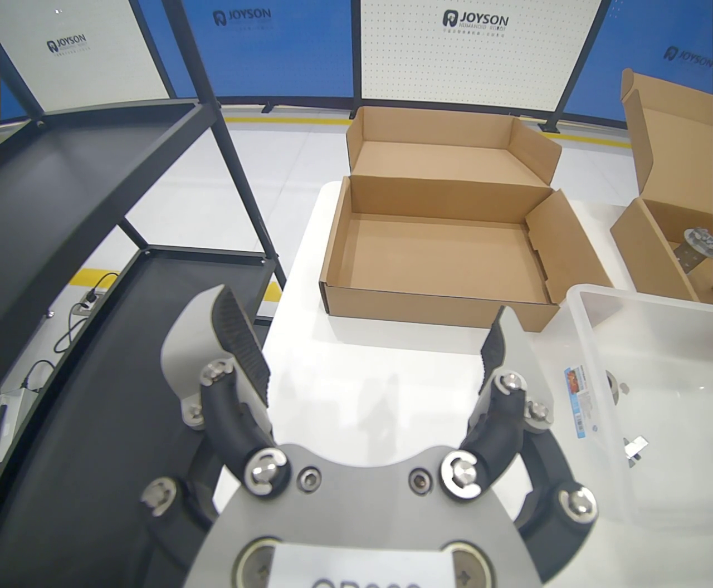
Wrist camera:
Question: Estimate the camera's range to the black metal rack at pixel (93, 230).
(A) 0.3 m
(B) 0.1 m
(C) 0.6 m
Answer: A

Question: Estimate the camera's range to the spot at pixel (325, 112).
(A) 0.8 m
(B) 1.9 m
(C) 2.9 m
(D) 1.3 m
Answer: B

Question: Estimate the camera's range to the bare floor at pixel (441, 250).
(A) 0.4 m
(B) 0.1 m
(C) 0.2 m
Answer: A

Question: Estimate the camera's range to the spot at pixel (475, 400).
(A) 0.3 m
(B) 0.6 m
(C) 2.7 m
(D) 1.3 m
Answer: A

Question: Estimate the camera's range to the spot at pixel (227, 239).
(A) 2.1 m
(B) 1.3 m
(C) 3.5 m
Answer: B

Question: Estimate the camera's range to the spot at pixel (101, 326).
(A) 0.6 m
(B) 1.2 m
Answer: A

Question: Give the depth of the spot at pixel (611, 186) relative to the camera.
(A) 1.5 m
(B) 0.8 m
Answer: A

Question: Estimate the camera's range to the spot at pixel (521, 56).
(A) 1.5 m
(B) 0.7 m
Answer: A

